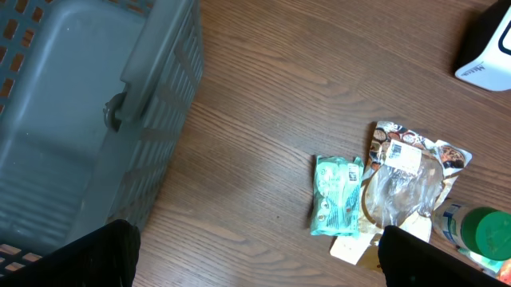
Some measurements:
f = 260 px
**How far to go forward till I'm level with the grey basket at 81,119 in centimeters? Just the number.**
28.0

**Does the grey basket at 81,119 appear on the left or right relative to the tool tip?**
left

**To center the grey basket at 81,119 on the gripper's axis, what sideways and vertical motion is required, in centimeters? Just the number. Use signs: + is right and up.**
(-25.5, -6.1)

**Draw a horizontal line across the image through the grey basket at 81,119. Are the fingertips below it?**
yes

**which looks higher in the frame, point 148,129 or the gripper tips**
point 148,129

